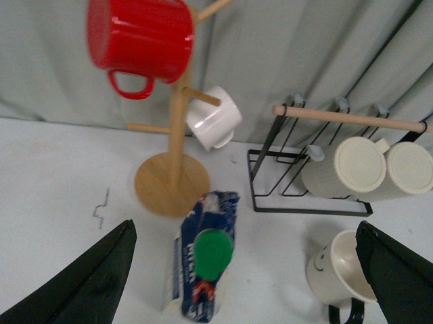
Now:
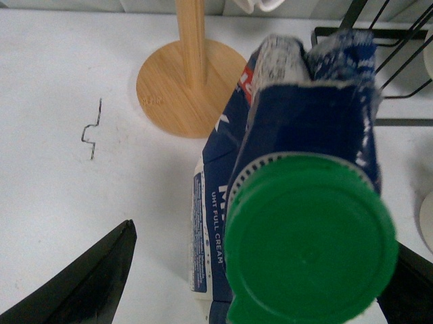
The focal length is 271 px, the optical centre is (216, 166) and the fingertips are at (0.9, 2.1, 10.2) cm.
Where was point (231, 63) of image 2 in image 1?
[196, 170]
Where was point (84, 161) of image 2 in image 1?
[94, 230]
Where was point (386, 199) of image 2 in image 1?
[288, 258]
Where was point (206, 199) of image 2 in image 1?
[181, 250]
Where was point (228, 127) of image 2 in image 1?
[194, 216]
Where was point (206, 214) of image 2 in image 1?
[181, 258]
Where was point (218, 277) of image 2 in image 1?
[187, 287]
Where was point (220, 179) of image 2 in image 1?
[188, 241]
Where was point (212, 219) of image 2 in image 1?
[184, 260]
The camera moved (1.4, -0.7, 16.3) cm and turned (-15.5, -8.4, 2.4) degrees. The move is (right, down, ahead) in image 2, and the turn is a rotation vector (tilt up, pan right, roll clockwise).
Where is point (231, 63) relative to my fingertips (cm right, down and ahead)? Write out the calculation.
In image 1: (196, 170)
Lens distortion: small
Corrected for the turn = (196, 170) rotated by (15.5, 8.4, -2.4) degrees = (235, 95)
Shift in y = 95 − 63 = 32 px
Pixels from centre = 95 − 166 = -71 px
Depth = (focal length × move down − pixels from centre × move ahead) / shift = (271 × (-0.7) − (-71) × 16.3) / 32 = (-189.7 − (-1157.3)) / 32 = 967.6 / 32 = 30.2 cm
Right of the camera = (x − centre x) × depth / focal length = (231 − 216) × 30.2 / 271 = 1.7 cm
Down from the camera = (y − centre y) × depth / focal length = (63 − 166) × 30.2 / 271 = -11.5 cm
From the fingertips = (right, down, depth) − fingertips = (1.7, -11.5, 30.2) − (0.9, 2.1, 10.2) = (0.8, -13.6, 20.0) cm
Is that point where the fingertips would close? no
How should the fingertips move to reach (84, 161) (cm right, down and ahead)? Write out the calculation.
In image 1: (94, 230)
Lens distortion: small
Corrected for the turn = (94, 230) rotated by (15.5, 8.4, -2.4) degrees = (143, 158)
Shift in x = 143 − 84 = 59 px
Pixels from centre = 143 − 216 = -73 px
Depth = (focal length × move right − pixels from centre × move ahead) / shift = (271 × 1.4 − (-73) × 16.3) / 59 = (379.4 − (-1189.9)) / 59 = 1569.3 / 59 = 26.6 cm
Right of the camera ≈ -13.1 cm
Down from the camera ≈ -0.4 cm
From the fingertips = (right, down, depth) − fingertips = (-13.1, -0.4, 26.6) − (0.9, 2.1, 10.2) = (-14.0, -2.5, 16.4) cm
Is that point where the fingertips would close? no
